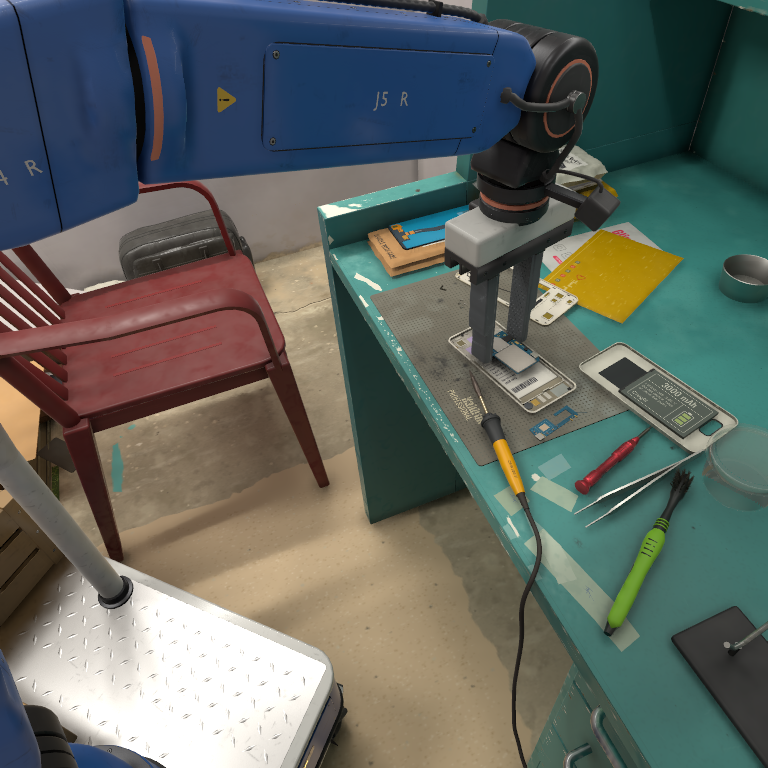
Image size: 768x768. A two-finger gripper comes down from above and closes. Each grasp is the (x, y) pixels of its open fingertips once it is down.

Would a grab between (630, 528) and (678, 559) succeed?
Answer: Yes

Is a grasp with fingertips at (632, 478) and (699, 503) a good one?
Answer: No

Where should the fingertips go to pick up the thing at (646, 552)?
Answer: [[628, 538], [671, 560]]

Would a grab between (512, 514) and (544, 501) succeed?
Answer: No

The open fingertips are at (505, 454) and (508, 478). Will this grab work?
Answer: No

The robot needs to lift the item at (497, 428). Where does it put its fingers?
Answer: [[487, 466], [523, 460]]

